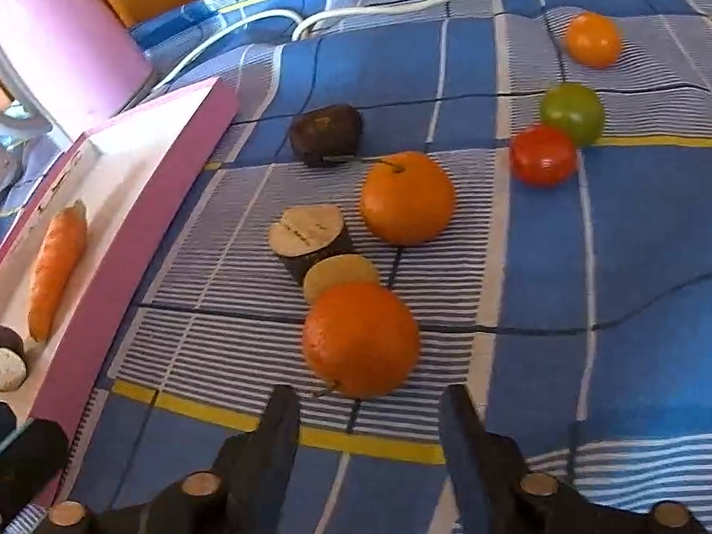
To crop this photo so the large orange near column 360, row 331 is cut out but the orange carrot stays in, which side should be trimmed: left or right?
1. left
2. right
2
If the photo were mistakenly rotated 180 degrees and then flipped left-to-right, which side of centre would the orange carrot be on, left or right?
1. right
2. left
2
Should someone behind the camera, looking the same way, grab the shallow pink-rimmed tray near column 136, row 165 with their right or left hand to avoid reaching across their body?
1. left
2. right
1
